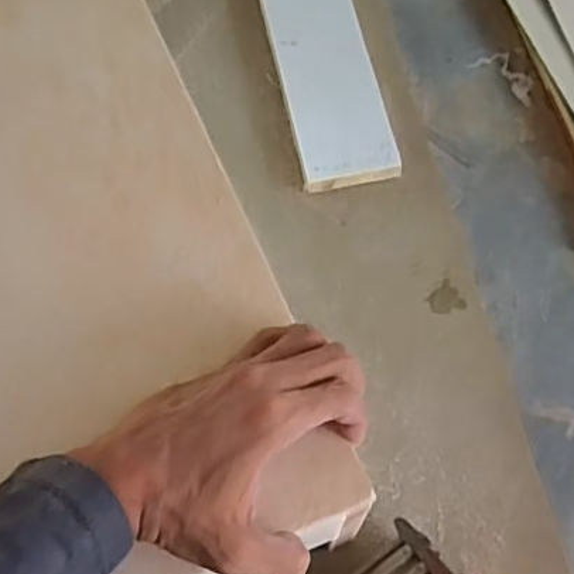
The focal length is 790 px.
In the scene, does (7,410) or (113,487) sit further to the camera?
(7,410)

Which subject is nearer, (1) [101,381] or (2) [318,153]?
(1) [101,381]

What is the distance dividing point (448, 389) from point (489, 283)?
0.93 metres

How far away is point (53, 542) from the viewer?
339 millimetres

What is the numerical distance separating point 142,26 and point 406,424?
1.112ft

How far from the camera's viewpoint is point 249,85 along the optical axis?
2.365ft

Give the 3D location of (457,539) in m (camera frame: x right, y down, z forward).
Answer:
(0.122, 0.181, 0.558)

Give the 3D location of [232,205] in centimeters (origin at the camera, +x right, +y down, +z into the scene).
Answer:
(-3.3, -4.9, 48.3)

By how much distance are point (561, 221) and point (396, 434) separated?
1067mm

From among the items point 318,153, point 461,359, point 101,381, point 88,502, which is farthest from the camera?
point 318,153

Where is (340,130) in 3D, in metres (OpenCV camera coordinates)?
(0.045, -0.130, 0.676)

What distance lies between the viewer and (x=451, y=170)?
1578mm

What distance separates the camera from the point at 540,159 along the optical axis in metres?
1.59

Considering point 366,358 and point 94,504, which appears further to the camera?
point 366,358

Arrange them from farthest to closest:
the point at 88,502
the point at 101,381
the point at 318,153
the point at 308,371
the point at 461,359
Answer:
the point at 318,153 > the point at 461,359 > the point at 101,381 > the point at 308,371 > the point at 88,502

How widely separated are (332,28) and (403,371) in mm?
315

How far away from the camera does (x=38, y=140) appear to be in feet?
1.64

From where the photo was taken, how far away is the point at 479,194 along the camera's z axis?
1.58m

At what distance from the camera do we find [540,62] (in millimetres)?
1654

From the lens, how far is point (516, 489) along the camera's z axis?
56.6cm

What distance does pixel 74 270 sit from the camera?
467 mm

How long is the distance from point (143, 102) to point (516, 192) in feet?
3.92

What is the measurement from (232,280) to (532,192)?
1.24 m
